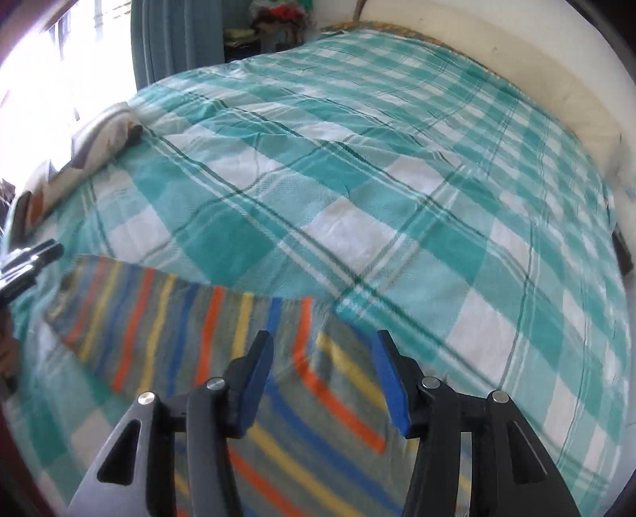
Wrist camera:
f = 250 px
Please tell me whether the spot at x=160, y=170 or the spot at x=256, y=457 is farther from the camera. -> The spot at x=160, y=170
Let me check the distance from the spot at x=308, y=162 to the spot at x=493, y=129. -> 69.9 centimeters
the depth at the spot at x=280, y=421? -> 14.6 centimeters
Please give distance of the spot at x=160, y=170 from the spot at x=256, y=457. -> 36.4 centimeters
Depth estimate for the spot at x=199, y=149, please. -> 30.4 centimeters
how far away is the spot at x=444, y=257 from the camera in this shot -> 23.1 centimeters
